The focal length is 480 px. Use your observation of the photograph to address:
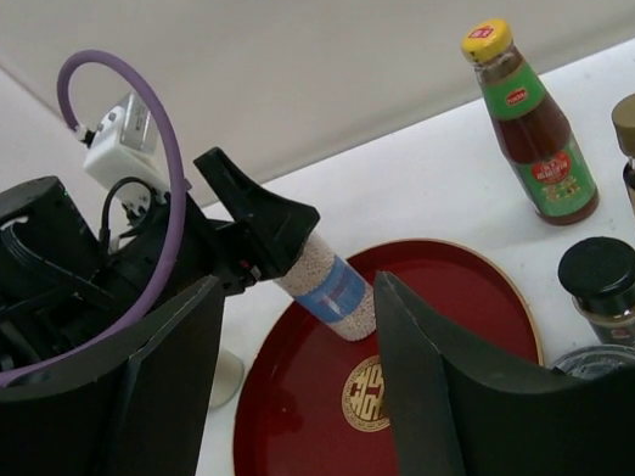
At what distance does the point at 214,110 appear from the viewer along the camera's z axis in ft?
2.556

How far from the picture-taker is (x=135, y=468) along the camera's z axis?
8.1 cm

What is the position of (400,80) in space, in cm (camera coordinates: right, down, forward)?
(11.4, -21.4, 64.6)

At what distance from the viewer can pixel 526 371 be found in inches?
2.87

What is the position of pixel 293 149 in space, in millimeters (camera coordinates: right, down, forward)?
(-40, -150, 806)

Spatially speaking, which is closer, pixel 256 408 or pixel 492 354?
pixel 492 354

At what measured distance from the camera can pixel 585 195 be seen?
15.28 inches

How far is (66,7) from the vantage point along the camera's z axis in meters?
0.688

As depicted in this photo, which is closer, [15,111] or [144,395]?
[144,395]

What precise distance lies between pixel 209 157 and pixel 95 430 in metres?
0.263

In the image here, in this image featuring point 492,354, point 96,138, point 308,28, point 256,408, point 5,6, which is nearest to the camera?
point 492,354

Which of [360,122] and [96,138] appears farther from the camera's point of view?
[360,122]

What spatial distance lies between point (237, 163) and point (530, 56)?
513mm

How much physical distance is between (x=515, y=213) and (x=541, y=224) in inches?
1.23

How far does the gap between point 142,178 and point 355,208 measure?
13.86 inches

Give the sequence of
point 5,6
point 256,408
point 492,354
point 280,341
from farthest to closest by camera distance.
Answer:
point 5,6
point 280,341
point 256,408
point 492,354

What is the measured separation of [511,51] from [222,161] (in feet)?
0.687

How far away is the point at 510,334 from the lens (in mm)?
382

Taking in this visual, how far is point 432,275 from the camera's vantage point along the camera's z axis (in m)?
0.468

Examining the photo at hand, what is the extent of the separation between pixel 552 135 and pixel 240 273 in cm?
24.9

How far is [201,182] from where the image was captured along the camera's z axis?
0.933m

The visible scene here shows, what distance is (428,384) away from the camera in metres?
0.084

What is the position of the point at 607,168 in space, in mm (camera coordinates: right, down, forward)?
(258, -62, 422)
